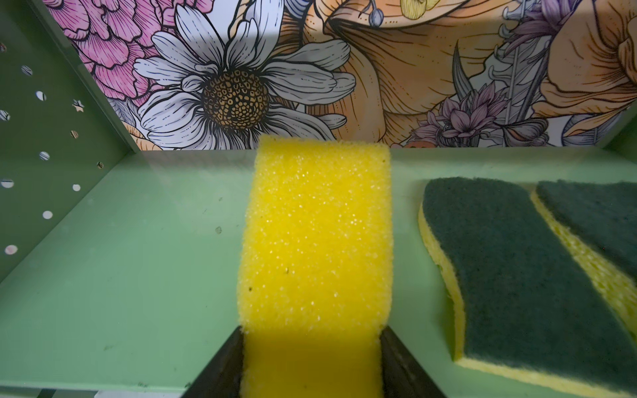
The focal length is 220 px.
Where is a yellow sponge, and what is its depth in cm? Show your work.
Position in the image: (315, 288)
Endpoints: (240, 266), (392, 274)
Span in pixels = √((392 − 240)² + (274 − 266)²) = 152 px
True span ≈ 6.5 cm
Distance from the camera = focal length × true span ÷ span in pixels = 220 × 6.5 ÷ 152 = 9.4 cm
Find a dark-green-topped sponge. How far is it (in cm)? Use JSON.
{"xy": [540, 332], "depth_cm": 9.9}
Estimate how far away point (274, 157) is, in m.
0.11
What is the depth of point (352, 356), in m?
0.09
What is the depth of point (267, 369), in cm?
8.4
